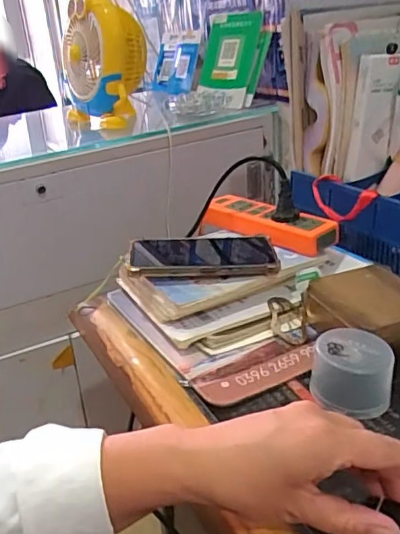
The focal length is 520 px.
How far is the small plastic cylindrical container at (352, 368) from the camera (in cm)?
45.0
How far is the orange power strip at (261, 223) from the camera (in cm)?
65.2
